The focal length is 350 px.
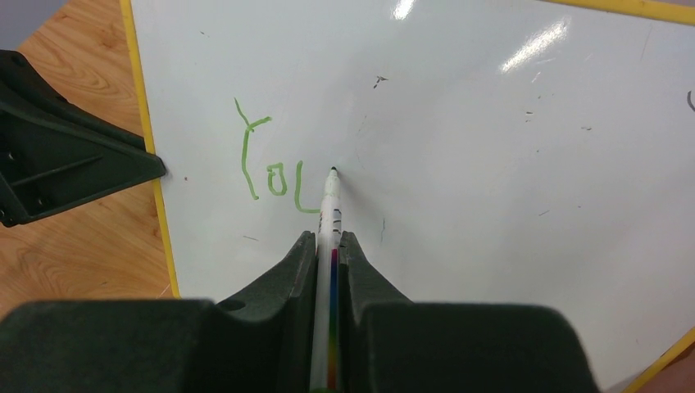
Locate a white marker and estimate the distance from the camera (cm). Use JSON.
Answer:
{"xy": [331, 213], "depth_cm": 16.1}

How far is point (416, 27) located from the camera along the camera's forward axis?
0.15 m

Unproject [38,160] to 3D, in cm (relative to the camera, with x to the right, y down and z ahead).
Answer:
(-18.5, -2.0, 21.1)

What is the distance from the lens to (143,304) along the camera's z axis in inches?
1.36

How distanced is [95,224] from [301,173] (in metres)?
0.30

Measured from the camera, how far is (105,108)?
1.416ft

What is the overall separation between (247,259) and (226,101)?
0.371 ft

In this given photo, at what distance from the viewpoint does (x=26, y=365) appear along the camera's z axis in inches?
1.21

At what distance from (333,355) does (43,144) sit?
0.22 metres

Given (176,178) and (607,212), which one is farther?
(176,178)

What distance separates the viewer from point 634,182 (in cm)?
16.3

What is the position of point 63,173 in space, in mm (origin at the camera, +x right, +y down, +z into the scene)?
(-174, -13, 216)

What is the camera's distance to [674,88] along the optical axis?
0.14 metres

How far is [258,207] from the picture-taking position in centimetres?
22.1

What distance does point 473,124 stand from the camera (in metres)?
0.17

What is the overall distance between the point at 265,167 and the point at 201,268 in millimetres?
113

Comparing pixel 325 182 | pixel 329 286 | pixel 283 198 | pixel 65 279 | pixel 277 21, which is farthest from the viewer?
pixel 65 279

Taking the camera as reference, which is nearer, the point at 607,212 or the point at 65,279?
the point at 607,212
